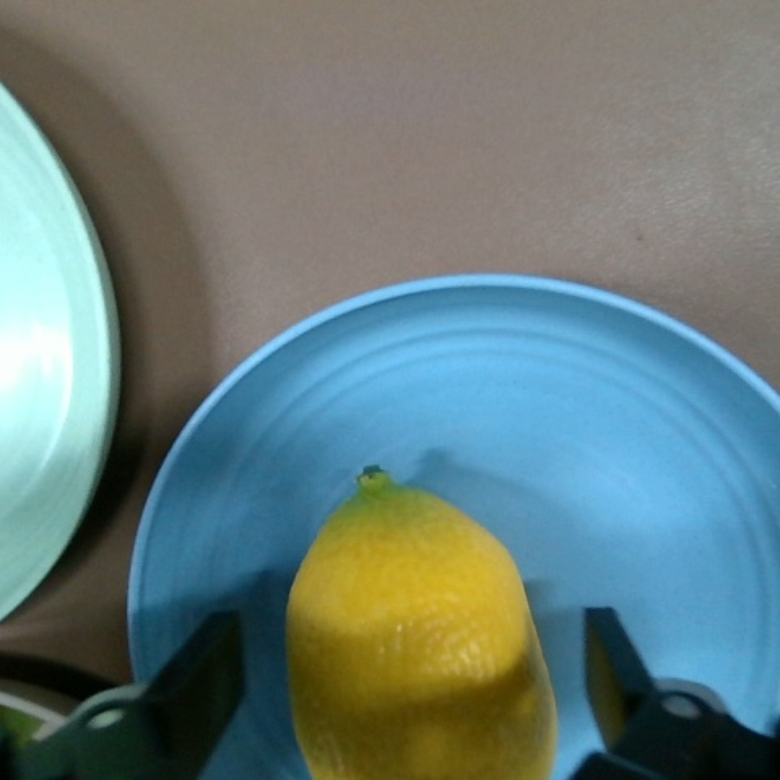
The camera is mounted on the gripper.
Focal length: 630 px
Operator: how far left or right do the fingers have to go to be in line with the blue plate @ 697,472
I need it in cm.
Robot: 7.2 cm right.
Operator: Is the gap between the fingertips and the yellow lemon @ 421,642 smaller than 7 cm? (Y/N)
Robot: Y.
